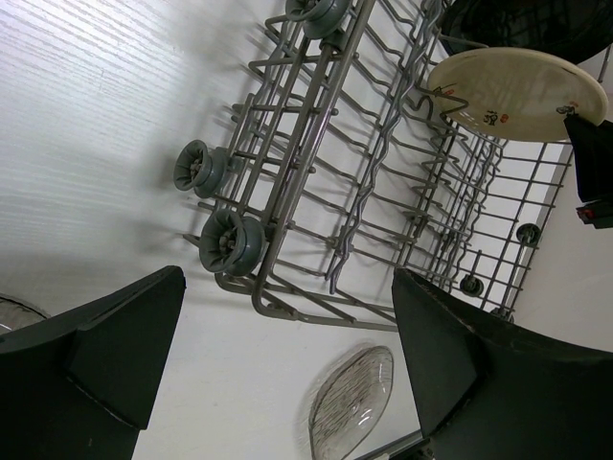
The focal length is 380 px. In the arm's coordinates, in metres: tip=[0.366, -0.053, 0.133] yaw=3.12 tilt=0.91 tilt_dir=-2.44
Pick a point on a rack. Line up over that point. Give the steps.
Rack: at (343, 181)
Going straight down, the gripper lands at: (245, 256)
Offset right in the image ≈ 0.170 m
Offset up in the image ≈ -0.002 m
Image right, in the arm's axes = (cos(yaw), sin(yaw)) = (cos(3.12), sin(3.12)) = (-1.000, 0.022)
Image up, in the arm's axes = (-sin(yaw), cos(yaw)) = (-0.022, -1.000)
Move = offset right × image right + offset up × image up = 0.170 × (-1.000, 0.022) + (-0.002) × (-0.022, -1.000) = (-0.170, 0.006) m
Goal = tip + move = (0.366, -0.053) + (-0.170, 0.006) = (0.196, -0.047) m
Distance to move = √((-0.170)² + 0.006²) = 0.170 m
Lined up to begin with (within 0.02 m)? 0.170 ≥ 0.02, so no
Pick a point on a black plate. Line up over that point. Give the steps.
Black plate: at (569, 29)
Going straight down, the gripper lands at: (245, 256)
Offset right in the image ≈ 0.348 m
Offset up in the image ≈ 0.128 m
Image right, in the arm's axes = (cos(yaw), sin(yaw)) = (cos(3.12), sin(3.12)) = (-1.000, 0.022)
Image up, in the arm's axes = (-sin(yaw), cos(yaw)) = (-0.022, -1.000)
Move = offset right × image right + offset up × image up = 0.348 × (-1.000, 0.022) + 0.128 × (-0.022, -1.000) = (-0.351, -0.120) m
Goal = tip + move = (0.366, -0.053) + (-0.351, -0.120) = (0.015, -0.173) m
Distance to move = √((-0.351)² + (-0.120)²) = 0.371 m
Lined up to begin with (within 0.02 m)? 0.371 ≥ 0.02, so no
